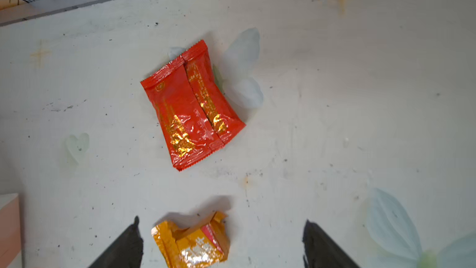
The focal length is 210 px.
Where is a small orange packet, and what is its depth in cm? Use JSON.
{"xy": [194, 247], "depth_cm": 19.3}
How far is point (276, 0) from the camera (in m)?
0.225
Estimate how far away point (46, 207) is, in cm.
25.4
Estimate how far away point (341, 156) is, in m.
0.195
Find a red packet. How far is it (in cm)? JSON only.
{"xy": [191, 138], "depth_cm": 20.9}
